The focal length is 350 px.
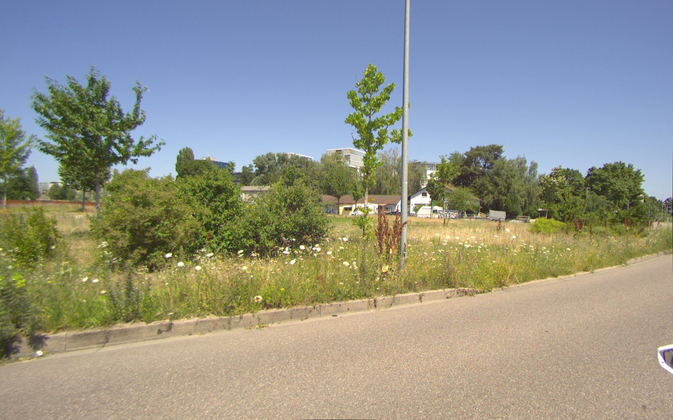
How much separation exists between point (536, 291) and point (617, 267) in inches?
225

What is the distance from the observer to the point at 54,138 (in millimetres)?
10442

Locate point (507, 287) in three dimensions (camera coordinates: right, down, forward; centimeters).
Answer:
(359, 155, 735)

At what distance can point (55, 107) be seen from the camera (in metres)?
10.2

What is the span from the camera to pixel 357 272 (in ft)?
19.5

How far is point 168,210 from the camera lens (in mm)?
7065

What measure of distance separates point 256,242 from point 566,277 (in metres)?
7.76

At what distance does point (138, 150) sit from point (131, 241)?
251 inches

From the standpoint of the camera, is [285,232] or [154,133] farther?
[154,133]

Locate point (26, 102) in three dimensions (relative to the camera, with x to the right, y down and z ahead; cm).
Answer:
(-941, -318, 1040)

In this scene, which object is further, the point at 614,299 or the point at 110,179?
the point at 110,179

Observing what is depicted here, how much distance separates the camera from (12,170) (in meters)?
24.4

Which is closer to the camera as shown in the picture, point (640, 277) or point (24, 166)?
point (640, 277)

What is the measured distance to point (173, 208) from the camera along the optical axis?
23.0 ft

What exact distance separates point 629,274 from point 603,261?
2.01m

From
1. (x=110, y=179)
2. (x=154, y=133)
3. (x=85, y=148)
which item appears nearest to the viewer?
(x=110, y=179)

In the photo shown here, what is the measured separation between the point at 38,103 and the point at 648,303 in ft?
53.0

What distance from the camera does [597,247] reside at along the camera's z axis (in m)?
11.4

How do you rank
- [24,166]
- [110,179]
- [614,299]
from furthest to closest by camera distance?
[24,166]
[110,179]
[614,299]

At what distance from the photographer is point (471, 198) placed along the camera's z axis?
226 feet

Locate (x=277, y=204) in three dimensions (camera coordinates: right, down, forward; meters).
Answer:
(-1.51, -0.18, 8.51)

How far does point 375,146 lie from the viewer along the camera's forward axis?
10.4 meters

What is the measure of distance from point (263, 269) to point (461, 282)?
3842mm
